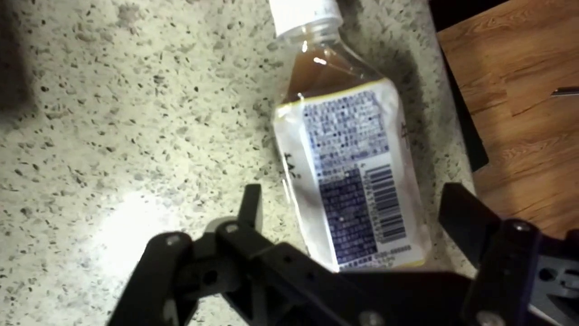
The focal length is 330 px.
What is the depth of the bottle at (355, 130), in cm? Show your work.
True span: about 5.9 cm
Edge pixels: (278, 146), (404, 120)
Apparent span = sqrt((404 - 278)^2 + (146 - 120)^2) = 129 px
Depth = focal length * true span / apparent span = 330 * 5.9 / 129 = 15.1 cm
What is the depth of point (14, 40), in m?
0.18
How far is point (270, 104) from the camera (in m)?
0.20
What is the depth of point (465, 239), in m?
0.14
